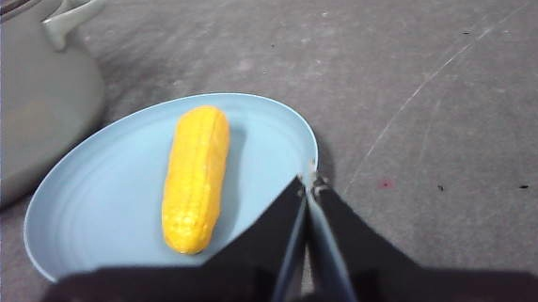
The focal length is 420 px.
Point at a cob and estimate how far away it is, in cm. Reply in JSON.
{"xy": [196, 176], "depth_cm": 27.2}
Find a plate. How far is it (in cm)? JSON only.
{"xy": [86, 208], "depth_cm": 30.4}
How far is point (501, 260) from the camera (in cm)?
23.7
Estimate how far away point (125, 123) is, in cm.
36.3
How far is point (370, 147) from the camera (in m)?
0.333
